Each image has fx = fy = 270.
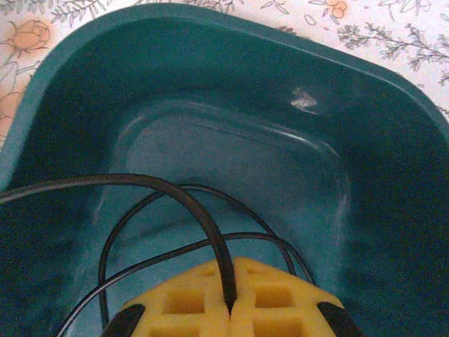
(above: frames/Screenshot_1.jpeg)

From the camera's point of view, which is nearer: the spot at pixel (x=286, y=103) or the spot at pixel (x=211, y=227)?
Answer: the spot at pixel (x=211, y=227)
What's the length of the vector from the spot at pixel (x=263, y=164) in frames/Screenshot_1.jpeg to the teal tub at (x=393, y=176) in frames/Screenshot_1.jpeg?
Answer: roughly 65 mm
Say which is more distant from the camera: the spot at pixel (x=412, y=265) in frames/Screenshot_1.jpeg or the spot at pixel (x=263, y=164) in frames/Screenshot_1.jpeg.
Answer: the spot at pixel (x=263, y=164) in frames/Screenshot_1.jpeg
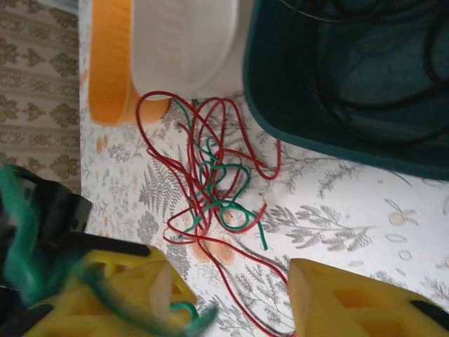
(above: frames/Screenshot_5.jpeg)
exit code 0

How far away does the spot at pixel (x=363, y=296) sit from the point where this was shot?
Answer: roughly 67 mm
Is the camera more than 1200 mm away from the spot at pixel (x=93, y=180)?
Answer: no
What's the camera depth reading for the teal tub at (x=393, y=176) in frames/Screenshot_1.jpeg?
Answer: roughly 132 mm
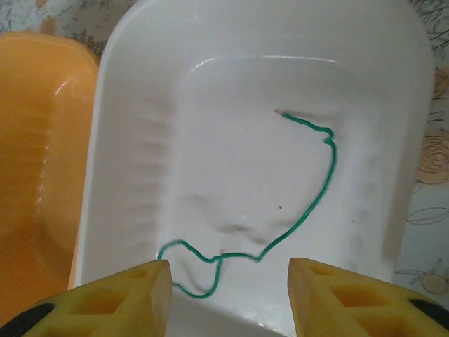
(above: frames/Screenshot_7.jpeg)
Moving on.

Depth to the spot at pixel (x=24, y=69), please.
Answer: roughly 241 mm
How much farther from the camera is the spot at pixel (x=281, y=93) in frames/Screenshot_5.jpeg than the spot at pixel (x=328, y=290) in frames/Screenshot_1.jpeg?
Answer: 36 mm
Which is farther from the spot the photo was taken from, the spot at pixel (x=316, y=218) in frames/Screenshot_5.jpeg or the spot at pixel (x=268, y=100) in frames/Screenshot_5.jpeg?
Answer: the spot at pixel (x=316, y=218) in frames/Screenshot_5.jpeg
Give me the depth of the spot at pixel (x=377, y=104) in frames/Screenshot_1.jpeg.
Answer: roughly 116 mm
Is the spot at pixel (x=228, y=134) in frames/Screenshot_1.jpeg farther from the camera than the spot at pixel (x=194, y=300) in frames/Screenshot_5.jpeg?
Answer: yes
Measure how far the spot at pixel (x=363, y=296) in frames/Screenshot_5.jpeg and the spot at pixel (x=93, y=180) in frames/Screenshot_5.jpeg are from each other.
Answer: roughly 647 mm
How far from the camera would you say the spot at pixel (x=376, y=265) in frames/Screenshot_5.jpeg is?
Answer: roughly 183 mm
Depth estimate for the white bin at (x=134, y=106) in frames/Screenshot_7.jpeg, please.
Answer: roughly 177 mm
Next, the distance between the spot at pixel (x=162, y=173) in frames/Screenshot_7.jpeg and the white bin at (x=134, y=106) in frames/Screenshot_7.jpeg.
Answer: roughly 55 mm
